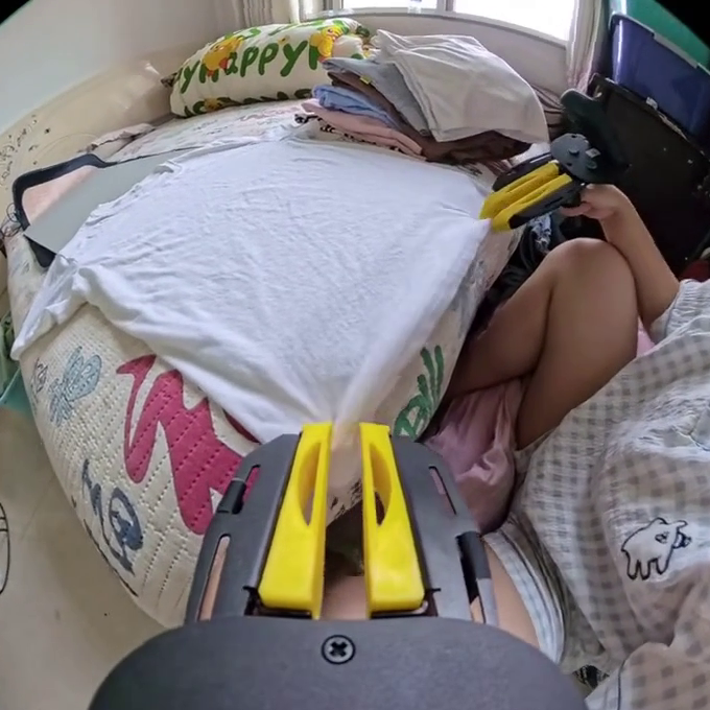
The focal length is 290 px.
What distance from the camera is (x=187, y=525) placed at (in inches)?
6.07

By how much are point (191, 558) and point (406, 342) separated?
229mm

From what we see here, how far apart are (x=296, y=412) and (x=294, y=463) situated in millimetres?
110

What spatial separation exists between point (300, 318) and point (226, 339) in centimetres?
6.3

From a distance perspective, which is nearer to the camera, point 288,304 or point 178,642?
point 178,642

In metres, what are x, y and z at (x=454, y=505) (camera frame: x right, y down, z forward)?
(0.030, 0.043, 0.075)

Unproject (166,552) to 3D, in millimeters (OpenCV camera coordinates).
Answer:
(-135, 131, 147)

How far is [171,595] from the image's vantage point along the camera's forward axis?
0.144 m

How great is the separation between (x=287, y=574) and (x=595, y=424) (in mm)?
448

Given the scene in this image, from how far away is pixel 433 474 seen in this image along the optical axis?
0.292 feet

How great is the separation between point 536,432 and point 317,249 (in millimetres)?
465

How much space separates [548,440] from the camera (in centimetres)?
38.4

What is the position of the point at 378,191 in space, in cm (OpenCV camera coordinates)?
(3.3, -23.0, 38.6)

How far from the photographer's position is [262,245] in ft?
1.012

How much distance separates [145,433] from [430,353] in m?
0.294

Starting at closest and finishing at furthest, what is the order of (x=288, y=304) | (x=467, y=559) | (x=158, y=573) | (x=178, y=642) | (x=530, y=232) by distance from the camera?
(x=178, y=642), (x=467, y=559), (x=158, y=573), (x=288, y=304), (x=530, y=232)

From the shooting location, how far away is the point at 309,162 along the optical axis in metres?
0.459

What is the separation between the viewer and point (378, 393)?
0.218 metres

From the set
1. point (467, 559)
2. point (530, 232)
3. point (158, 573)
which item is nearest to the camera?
point (467, 559)

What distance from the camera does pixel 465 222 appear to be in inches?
13.83

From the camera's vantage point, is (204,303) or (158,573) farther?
(204,303)

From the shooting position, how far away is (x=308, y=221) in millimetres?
335

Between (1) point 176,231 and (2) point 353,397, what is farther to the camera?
(1) point 176,231
